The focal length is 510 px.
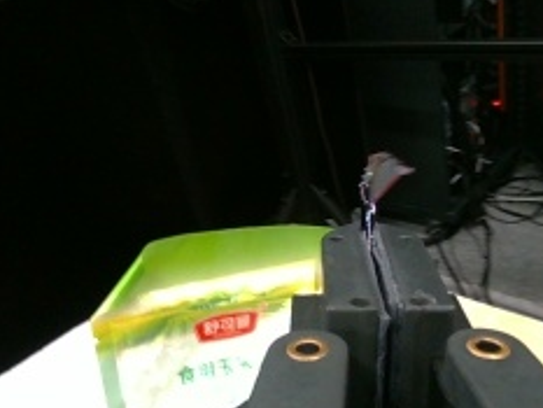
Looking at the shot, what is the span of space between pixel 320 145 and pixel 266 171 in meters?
0.21

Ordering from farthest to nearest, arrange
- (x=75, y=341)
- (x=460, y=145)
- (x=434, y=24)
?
(x=460, y=145) > (x=434, y=24) > (x=75, y=341)

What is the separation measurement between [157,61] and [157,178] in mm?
302

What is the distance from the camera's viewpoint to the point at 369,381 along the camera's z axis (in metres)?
0.08

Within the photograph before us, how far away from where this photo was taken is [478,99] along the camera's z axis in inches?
72.59

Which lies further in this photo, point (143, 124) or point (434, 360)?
point (143, 124)

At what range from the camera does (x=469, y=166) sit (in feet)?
5.65

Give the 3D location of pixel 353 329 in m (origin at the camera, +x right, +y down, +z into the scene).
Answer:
(0.013, 0.020, 0.077)

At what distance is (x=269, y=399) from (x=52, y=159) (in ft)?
4.15

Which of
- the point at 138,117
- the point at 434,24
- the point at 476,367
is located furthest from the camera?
the point at 434,24

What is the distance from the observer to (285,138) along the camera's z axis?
4.839ft

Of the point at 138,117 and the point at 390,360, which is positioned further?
the point at 138,117

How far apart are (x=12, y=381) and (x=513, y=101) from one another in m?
1.91

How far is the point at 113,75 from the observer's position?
4.215 feet

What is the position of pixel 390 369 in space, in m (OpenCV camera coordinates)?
(0.019, 0.027, 0.079)

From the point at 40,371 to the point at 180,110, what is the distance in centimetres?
99.1

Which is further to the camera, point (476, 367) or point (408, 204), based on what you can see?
point (408, 204)

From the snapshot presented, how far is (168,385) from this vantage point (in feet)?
0.99

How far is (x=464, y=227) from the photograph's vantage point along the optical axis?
1.75 m

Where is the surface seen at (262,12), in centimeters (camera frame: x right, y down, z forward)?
(-1.9, -49.1, 134.0)

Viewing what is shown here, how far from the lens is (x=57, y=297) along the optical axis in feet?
4.16

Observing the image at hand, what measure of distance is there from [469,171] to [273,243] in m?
1.58

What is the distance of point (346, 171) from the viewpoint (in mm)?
1647
